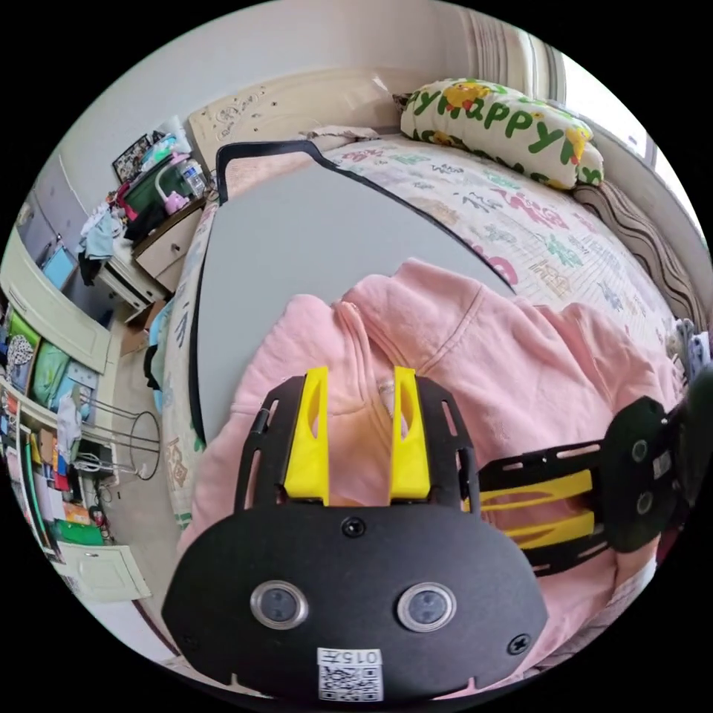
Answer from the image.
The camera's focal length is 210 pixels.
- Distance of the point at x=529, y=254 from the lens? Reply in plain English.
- About 11.8 inches.
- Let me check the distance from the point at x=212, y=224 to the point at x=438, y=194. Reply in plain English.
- Estimated: 30.7 inches.
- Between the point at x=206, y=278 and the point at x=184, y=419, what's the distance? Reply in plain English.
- Approximately 12.6 inches.
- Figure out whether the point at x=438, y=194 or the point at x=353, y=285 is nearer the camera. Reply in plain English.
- The point at x=353, y=285 is nearer.
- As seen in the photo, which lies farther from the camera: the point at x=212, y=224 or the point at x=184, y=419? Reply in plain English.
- The point at x=212, y=224 is further away.
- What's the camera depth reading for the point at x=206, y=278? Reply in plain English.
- Roughly 15.0 inches from the viewpoint.
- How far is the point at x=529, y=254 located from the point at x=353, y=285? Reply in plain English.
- Just about 14.5 inches.
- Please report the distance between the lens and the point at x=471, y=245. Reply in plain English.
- It's 12.7 inches away.
